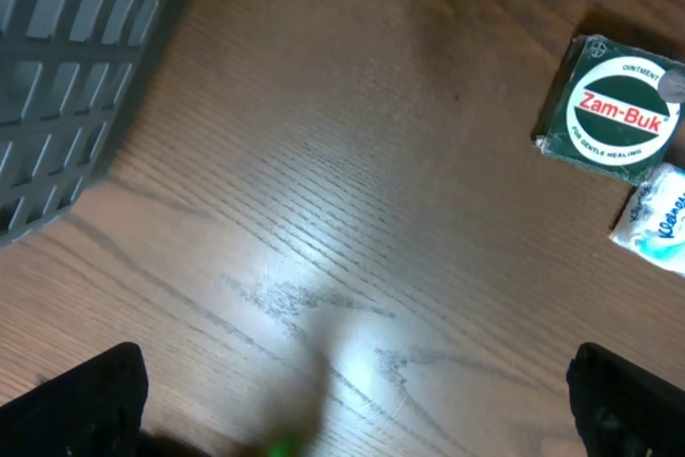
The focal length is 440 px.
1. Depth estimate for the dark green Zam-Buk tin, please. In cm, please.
Approximately 22.6 cm.
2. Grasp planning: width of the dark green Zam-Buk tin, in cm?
Approximately 6.5 cm.
